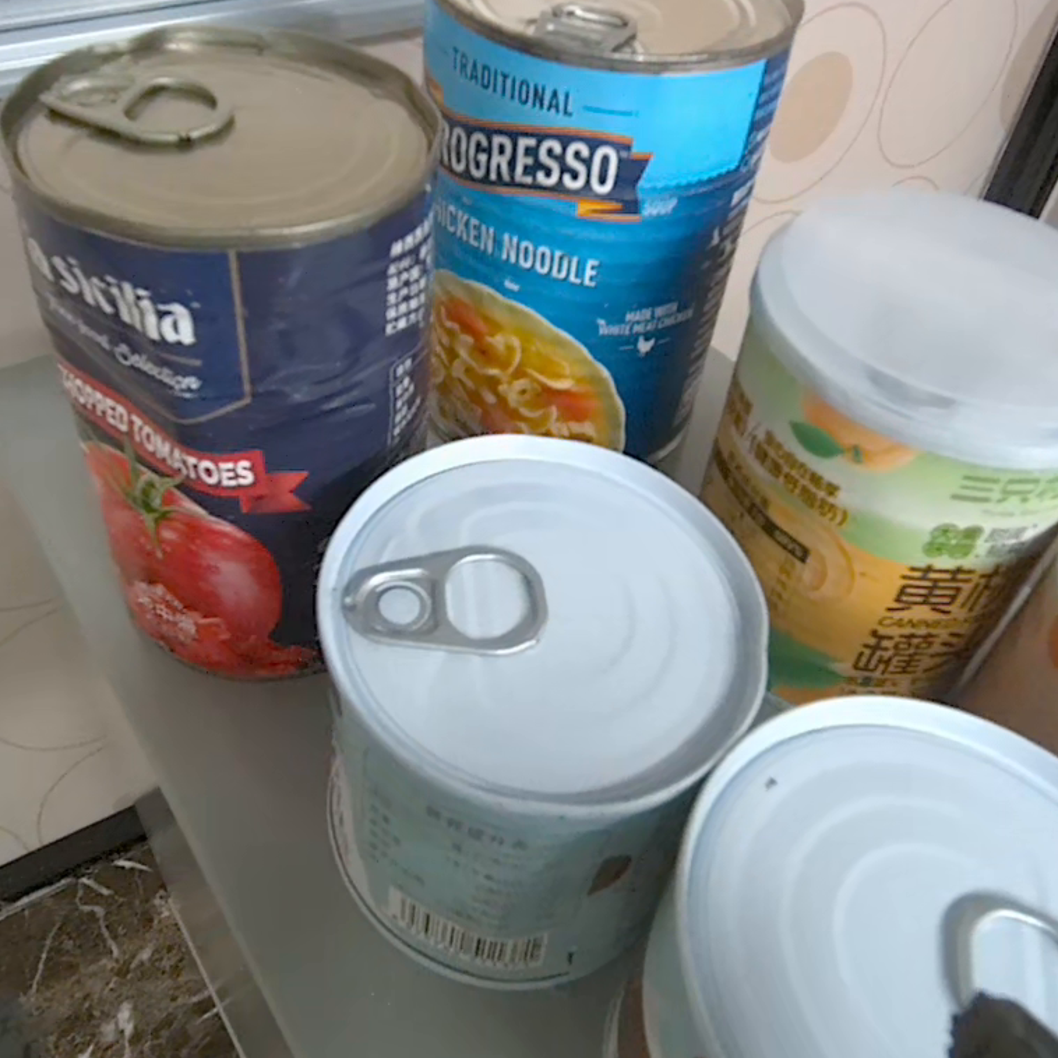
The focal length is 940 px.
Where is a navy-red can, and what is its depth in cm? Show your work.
Pixel: (218, 159)
Edge pixels: (56, 347), (424, 359)
Size in pixels = sqrt((424 - 56)^2 + (359 - 347)^2) = 368 px
Actual size ≈ 6.7 cm
Depth = focal length * actual size / size in pixels = 940 * 6.7 / 368 = 17.1 cm
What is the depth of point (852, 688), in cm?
20.9
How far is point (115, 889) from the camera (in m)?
0.534
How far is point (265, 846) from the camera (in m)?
0.190
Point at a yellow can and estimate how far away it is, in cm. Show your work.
Pixel: (954, 369)
Edge pixels: (745, 333), (1040, 552)
Size in pixels = sqrt((1040 - 745)^2 + (552 - 333)^2) = 367 px
Actual size ≈ 6.7 cm
Depth = focal length * actual size / size in pixels = 940 * 6.7 / 367 = 17.2 cm
